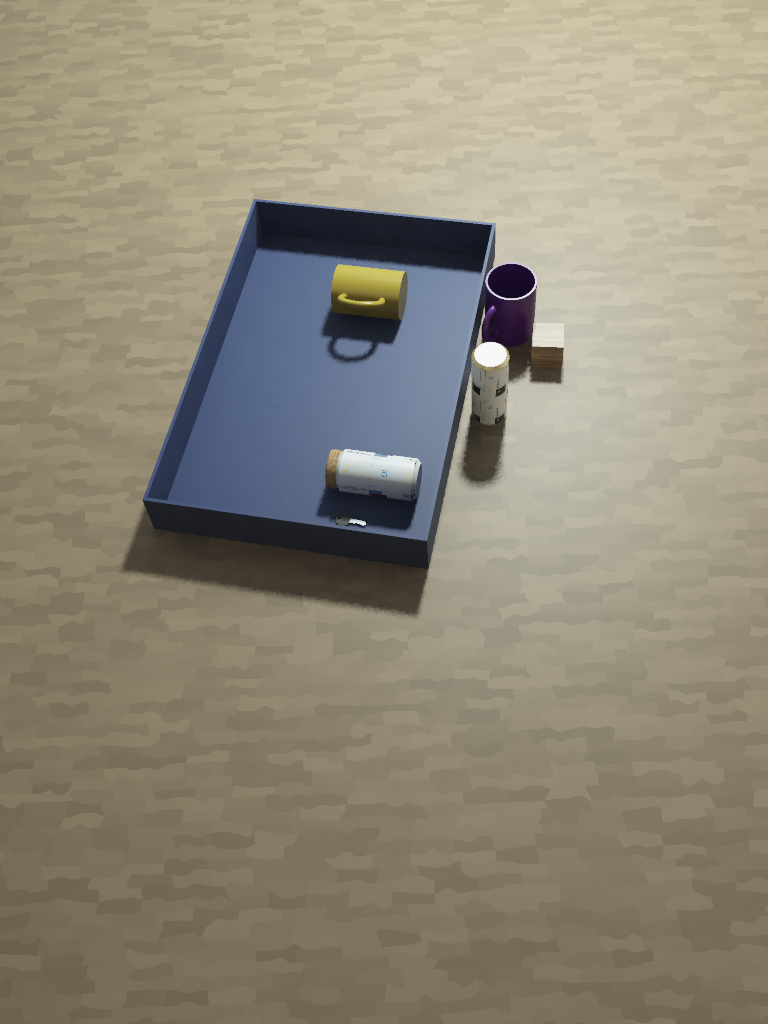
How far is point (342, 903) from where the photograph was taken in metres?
1.42

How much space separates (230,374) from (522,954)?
0.96 m

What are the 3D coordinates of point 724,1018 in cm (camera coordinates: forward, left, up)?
(132.9, -37.6, -56.0)

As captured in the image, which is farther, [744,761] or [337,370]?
[337,370]

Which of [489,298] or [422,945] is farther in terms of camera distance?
[489,298]

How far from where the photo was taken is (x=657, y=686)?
154.7cm

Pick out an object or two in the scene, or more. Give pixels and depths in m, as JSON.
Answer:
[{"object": "mug", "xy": [507, 313], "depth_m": 1.806}, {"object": "jar", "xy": [374, 474], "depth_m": 1.682}]

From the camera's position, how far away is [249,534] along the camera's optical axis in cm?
168.2

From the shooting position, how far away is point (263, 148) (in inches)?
84.73

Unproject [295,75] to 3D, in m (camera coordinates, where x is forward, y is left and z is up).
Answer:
(2.258, 0.166, 0.820)

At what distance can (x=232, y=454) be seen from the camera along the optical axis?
178.4 cm

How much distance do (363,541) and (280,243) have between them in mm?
639

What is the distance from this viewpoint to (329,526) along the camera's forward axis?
1.62 m

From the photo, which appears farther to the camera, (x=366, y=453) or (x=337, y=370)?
(x=337, y=370)

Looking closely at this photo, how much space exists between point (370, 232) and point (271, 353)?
27.7cm

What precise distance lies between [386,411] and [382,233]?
0.35 metres

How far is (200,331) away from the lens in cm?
192.4

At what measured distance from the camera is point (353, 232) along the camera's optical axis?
198.5 centimetres
